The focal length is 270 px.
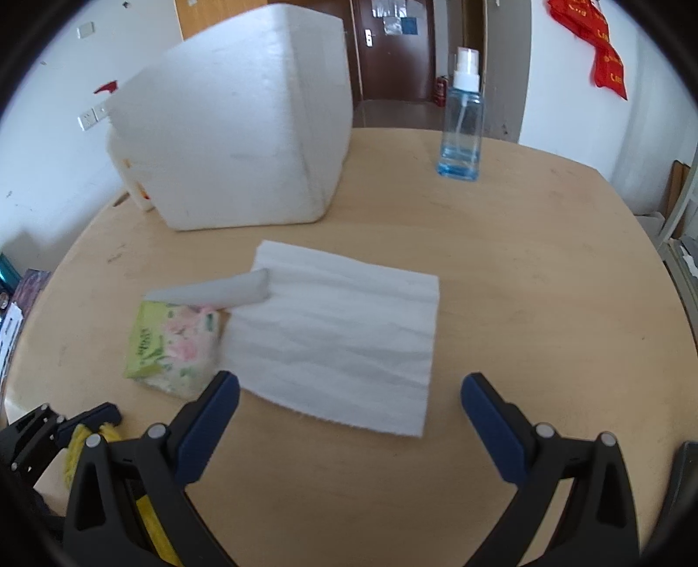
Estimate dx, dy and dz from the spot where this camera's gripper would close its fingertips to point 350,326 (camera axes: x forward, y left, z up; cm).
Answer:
(0.4, 0.1, 2.2)

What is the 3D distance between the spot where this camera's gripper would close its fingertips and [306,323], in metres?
0.034

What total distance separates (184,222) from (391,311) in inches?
8.03

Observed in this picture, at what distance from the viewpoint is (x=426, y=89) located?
269.6 centimetres

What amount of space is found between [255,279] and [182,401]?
0.086 m

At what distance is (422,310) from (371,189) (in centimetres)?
13.4

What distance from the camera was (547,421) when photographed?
0.095 meters

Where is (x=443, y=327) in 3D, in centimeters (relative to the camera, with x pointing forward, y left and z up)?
(13.5, -4.9, -1.6)

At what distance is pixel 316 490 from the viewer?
3.68 inches

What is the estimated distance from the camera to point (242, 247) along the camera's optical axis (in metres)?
0.191

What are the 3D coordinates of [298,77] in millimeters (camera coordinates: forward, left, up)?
(109, 29, 122)

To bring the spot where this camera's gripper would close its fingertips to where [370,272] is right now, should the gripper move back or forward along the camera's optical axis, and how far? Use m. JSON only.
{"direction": "forward", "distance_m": 0.023}

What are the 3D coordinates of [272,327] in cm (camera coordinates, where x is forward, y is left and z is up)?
(14.1, 4.3, -1.7)

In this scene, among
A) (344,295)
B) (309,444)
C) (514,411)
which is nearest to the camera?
(514,411)

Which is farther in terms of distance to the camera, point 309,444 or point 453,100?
point 453,100

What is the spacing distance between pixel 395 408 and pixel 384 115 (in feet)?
10.372

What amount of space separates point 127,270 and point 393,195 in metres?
0.269

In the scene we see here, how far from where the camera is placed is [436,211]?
0.191m

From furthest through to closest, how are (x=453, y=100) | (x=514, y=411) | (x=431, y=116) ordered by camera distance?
(x=431, y=116)
(x=453, y=100)
(x=514, y=411)

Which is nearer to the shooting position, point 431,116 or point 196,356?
point 196,356

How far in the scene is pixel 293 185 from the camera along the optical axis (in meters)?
0.166

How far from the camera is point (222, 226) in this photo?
8.12 inches

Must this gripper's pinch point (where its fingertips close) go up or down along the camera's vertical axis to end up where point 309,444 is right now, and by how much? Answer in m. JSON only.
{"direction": "down", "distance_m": 0.030}

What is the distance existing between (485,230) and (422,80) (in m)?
3.829

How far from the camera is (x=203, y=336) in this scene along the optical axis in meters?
0.129

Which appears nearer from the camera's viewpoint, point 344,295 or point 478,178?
point 344,295

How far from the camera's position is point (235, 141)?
13.8cm
